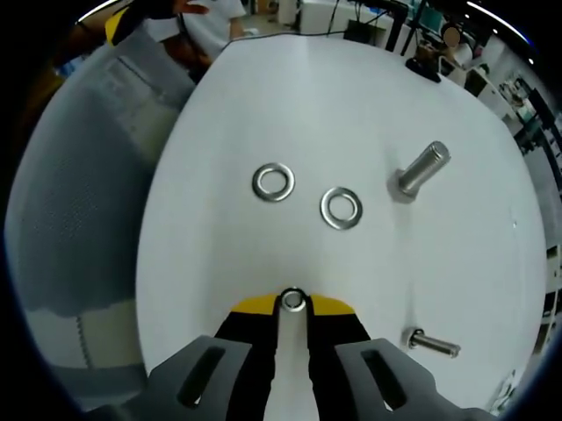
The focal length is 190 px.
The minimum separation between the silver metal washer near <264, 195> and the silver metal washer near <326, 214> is 2.4 centimetres.
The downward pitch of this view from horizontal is 70 degrees.
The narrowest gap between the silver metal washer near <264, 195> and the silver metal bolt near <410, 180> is 8.9 centimetres.
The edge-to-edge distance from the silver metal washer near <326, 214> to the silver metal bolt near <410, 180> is 3.6 centimetres.
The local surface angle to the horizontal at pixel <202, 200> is 0 degrees.
